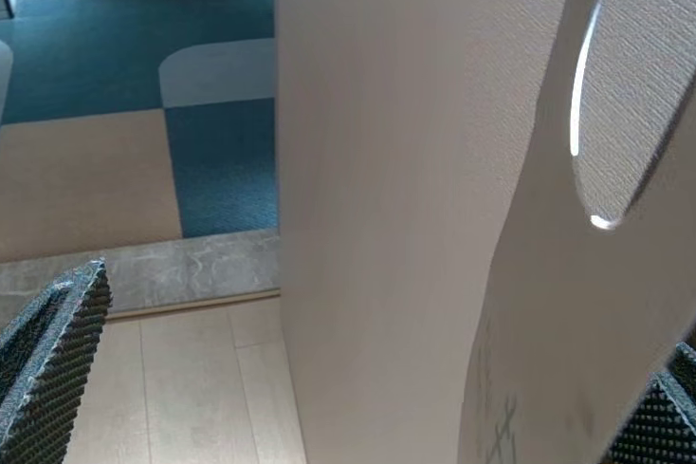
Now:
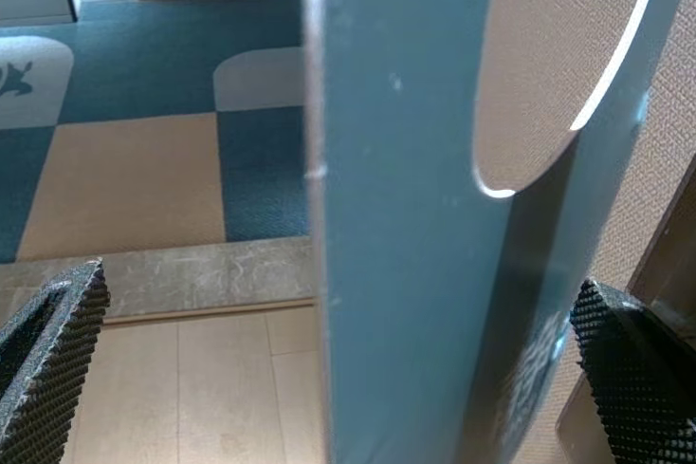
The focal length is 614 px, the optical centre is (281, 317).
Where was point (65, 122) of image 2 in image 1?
[9, 122]
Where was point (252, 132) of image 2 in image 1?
[201, 128]
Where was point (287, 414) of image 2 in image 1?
[255, 404]
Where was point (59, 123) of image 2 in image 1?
[3, 123]
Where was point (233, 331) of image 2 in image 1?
[196, 326]
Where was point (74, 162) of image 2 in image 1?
[21, 163]
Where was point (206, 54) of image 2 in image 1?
[150, 49]
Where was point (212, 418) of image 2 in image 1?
[181, 413]
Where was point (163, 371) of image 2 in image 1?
[128, 369]
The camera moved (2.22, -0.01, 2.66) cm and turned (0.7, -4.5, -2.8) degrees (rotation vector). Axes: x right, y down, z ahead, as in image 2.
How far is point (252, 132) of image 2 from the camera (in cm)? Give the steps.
Same point in image 1: (201, 128)
Lens distortion: small
With the camera's turn undone = (201, 128) rotated by (-0.7, 4.5, 2.8) degrees = (259, 135)
Parallax in x = 259 - 252 = 7 px, too small to triangulate
Estimated depth ≈ 197.3 cm
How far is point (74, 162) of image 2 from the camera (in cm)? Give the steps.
Same point in image 1: (21, 163)
Lens distortion: small
With the camera's turn undone = (21, 163) rotated by (-0.7, 4.5, 2.8) degrees = (84, 164)
Parallax in x = 84 - 74 = 10 px
Pixels from centre = 84 - 281 = -197 px
Depth = (focal length * move right - pixels from centre * move ahead) / parallax = (614 * 2.22 - (-197) * 2.66) / 10 = (1363.08 - (-524.02)) / 10 = 1887.1 / 10 = 188.7 cm
